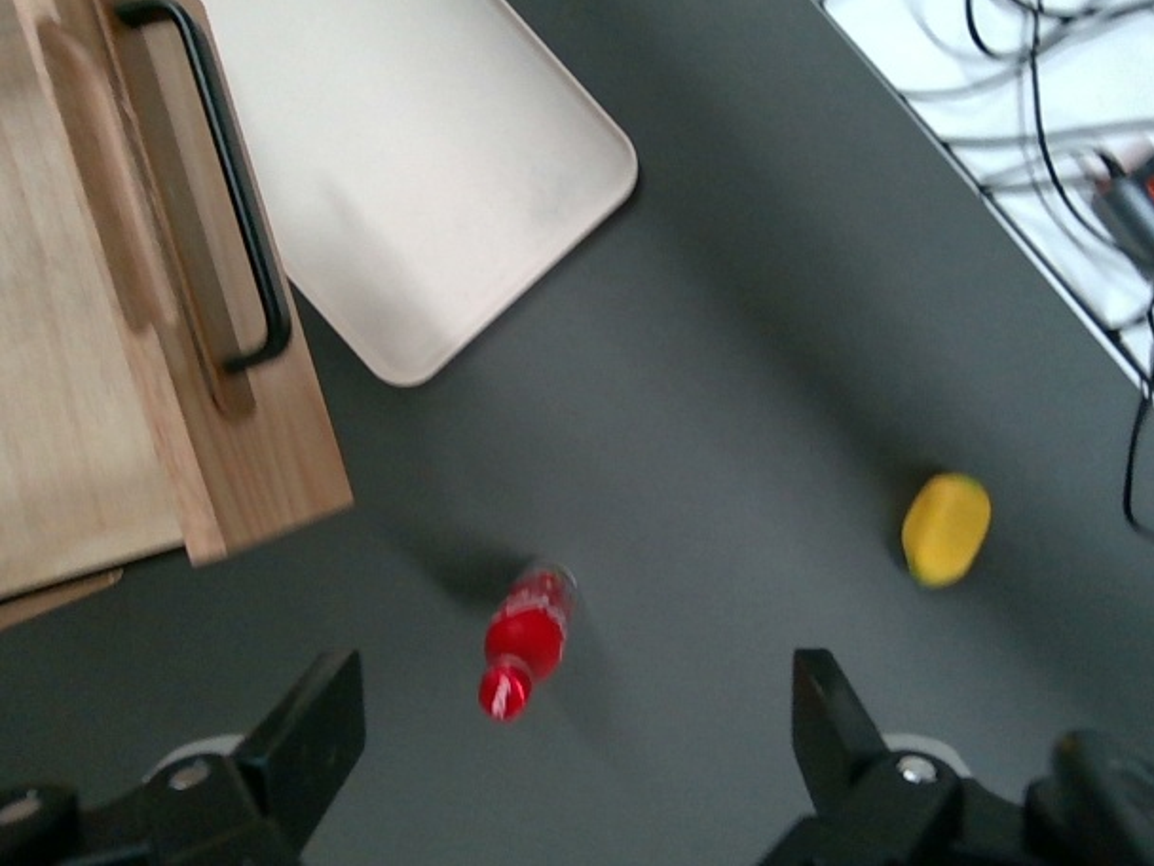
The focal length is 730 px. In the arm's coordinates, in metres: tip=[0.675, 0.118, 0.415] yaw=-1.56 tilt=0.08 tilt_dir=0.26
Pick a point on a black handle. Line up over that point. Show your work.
Black handle: at (145, 10)
Spot straight below the gripper: (618, 450)
Gap right in the image ≈ -0.187 m
Gap up in the image ≈ 0.217 m
Image right, in the arm's axes = (cos(yaw), sin(yaw)) = (cos(-1.56), sin(-1.56)) = (0.011, -1.000)
Image up, in the arm's axes = (-sin(yaw), cos(yaw)) = (1.000, 0.011)
Move = gap right * image right + gap up * image up = -0.187 * (0.011, -1.000) + 0.217 * (1.000, 0.011) = (0.215, 0.189) m
Target = tip + move = (0.675, 0.118) + (0.215, 0.189) = (0.890, 0.307) m
Length of the move = sqrt(0.215^2 + 0.189^2) = 0.286 m
Lined up to begin with (within 0.02 m)? 0.286 >= 0.02, so no
